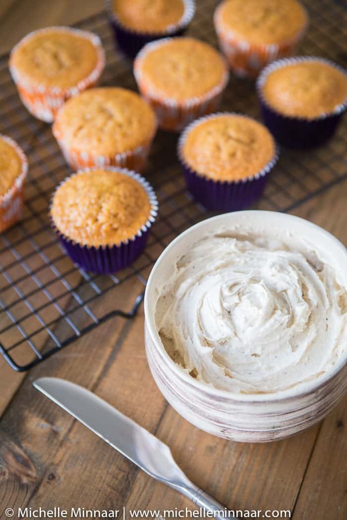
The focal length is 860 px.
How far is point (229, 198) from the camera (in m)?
0.611
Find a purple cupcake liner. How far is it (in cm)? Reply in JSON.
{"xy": [111, 252], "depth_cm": 56.5}
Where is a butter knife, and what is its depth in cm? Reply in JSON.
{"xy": [128, 440], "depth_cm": 49.6}
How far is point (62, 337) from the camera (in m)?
0.552
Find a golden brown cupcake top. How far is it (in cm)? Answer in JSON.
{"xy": [105, 121], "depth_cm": 61.8}
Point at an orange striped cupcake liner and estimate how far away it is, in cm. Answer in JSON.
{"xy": [98, 159], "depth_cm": 61.3}
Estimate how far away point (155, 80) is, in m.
0.662
